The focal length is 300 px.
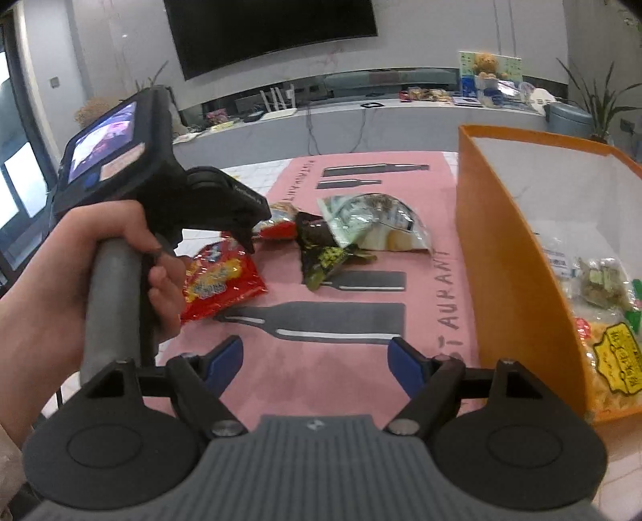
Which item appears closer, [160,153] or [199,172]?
[160,153]

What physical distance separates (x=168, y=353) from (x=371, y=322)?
18.1 cm

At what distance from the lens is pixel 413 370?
0.354 ft

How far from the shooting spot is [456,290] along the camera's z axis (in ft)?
0.785

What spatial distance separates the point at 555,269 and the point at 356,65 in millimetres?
1604

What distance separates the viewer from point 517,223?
0.123 m

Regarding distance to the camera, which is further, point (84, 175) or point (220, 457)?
point (84, 175)

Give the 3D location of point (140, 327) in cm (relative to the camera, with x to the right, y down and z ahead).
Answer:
(-8.6, 2.8, 12.7)

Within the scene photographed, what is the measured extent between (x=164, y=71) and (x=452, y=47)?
1.776m

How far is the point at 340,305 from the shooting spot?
25.3cm

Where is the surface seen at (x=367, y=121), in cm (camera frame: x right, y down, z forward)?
(24.9, -72.8, 133.6)

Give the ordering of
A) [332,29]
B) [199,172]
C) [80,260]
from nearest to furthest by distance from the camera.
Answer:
[80,260], [199,172], [332,29]

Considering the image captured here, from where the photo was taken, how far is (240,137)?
1.525 metres

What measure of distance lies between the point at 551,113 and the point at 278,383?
1573 millimetres

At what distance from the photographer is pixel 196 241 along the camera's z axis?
384 mm

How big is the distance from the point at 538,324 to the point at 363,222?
195mm

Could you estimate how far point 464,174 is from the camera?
0.800 ft

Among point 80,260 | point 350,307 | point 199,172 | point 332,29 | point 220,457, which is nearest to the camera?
point 220,457

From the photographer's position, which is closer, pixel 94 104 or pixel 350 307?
pixel 350 307

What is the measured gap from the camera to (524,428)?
4.7 centimetres

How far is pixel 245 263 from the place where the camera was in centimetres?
27.6

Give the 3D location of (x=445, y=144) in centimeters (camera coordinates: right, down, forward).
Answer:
(64.3, -62.9, 131.0)

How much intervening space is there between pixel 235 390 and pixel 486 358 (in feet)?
0.585
